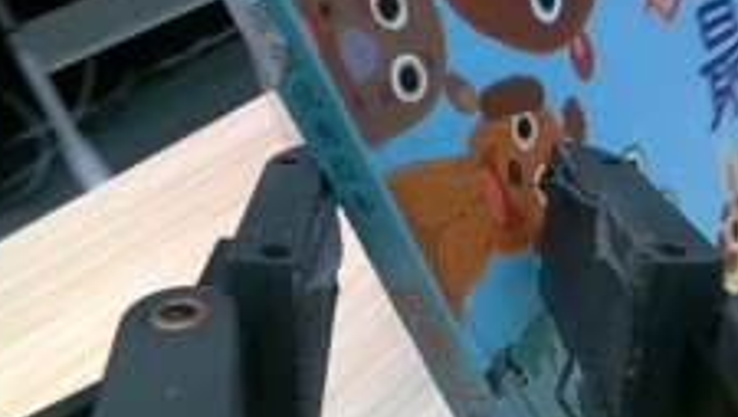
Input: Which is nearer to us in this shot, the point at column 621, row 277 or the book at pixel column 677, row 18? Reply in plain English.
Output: The closer one is the point at column 621, row 277.
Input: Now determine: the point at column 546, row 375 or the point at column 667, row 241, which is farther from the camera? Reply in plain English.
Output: The point at column 546, row 375.
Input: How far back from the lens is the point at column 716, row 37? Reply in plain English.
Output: It's roughly 16.1 cm from the lens.
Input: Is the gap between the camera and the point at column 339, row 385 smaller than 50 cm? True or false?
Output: True.
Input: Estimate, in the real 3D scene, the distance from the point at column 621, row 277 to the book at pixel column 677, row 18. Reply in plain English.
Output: approx 8.6 cm
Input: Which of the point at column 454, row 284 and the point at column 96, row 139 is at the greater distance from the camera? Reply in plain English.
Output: The point at column 96, row 139 is deeper.
